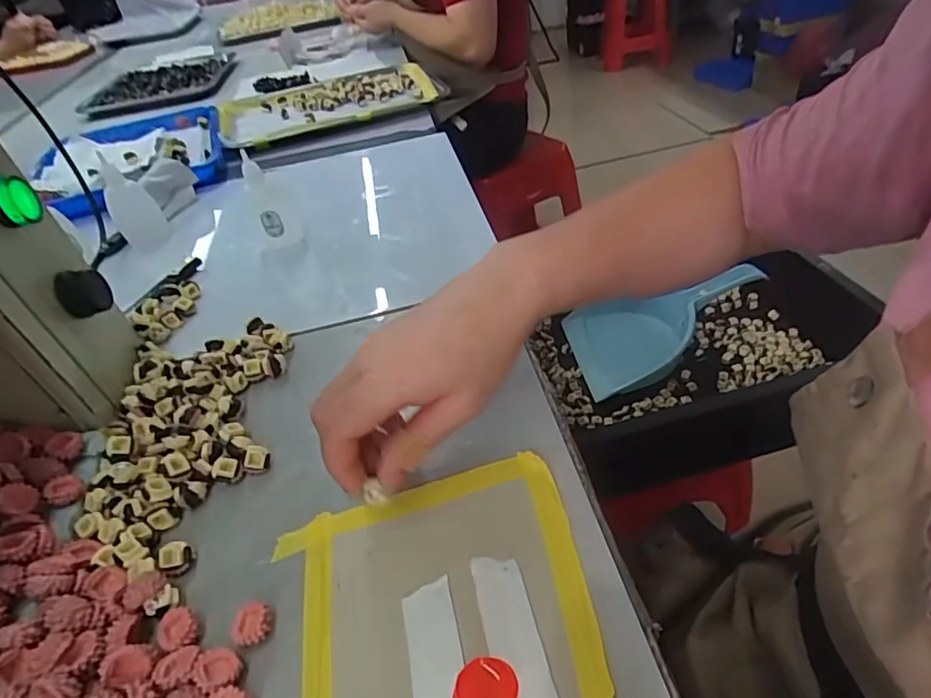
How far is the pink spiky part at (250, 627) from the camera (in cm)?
27.2
